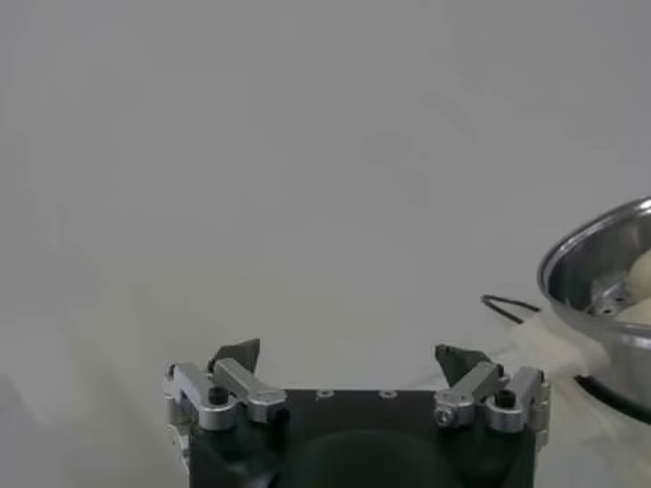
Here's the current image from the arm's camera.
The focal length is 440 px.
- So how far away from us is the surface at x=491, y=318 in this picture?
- 68.8 cm
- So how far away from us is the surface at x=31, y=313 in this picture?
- 71.2 cm
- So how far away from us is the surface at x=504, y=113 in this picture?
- 62.3 cm
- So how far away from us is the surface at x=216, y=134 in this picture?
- 65.1 cm
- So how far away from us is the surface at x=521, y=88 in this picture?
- 61.7 cm
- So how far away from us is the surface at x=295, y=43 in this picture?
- 62.2 cm
